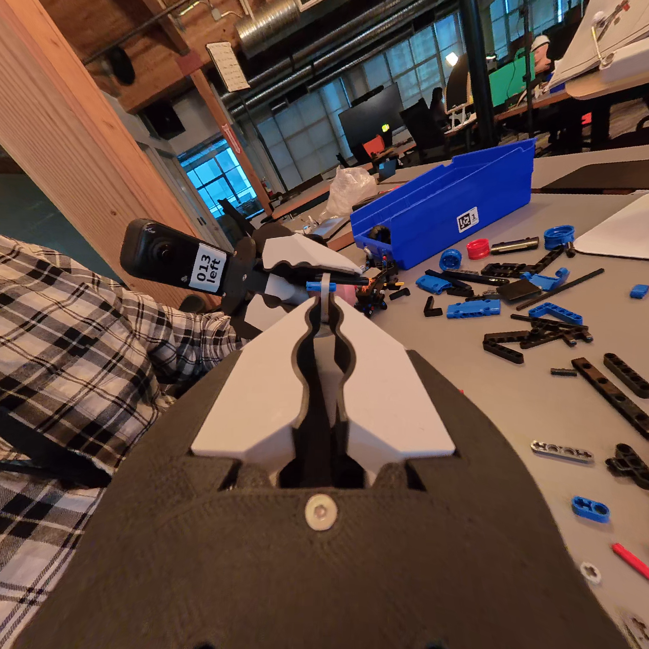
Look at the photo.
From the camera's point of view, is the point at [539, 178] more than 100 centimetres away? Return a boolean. false
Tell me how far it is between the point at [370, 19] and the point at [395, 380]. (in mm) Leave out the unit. 6790
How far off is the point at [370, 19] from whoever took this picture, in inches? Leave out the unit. 177.9
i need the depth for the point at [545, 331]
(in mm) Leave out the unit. 261
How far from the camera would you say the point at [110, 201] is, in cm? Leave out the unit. 58.7
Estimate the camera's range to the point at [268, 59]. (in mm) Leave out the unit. 4444
